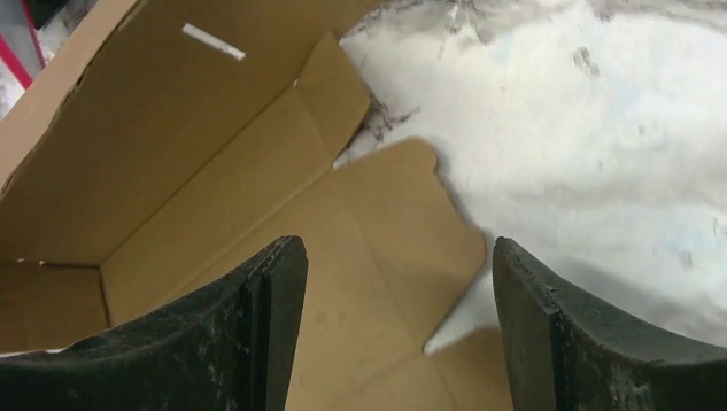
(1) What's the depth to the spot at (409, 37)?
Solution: about 0.216 m
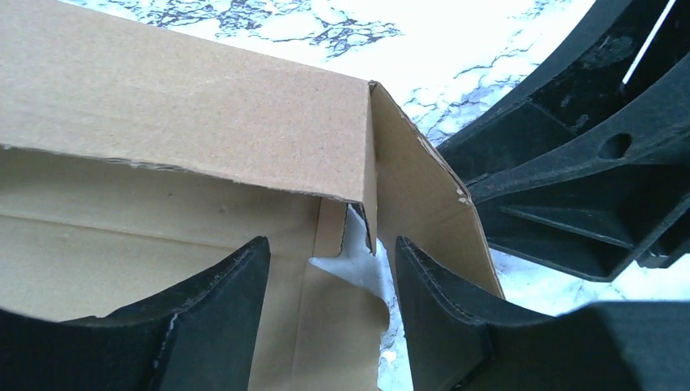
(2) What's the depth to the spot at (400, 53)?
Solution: about 0.240 m
